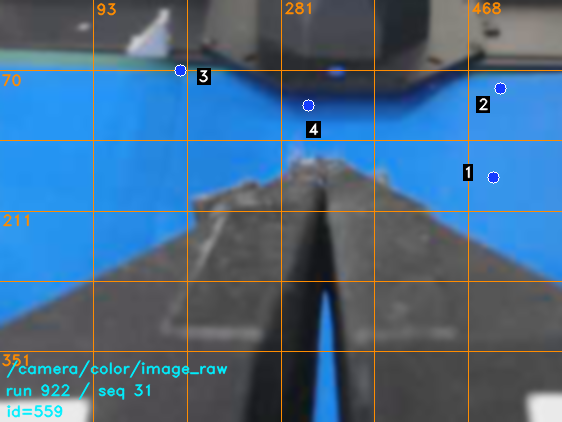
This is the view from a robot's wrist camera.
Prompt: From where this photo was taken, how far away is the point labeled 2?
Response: Approx. 81.1 cm

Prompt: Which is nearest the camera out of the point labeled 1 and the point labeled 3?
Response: The point labeled 1

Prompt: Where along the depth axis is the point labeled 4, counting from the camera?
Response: Approx. 78.8 cm

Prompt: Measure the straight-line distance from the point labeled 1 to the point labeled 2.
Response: Approx. 11.9 cm

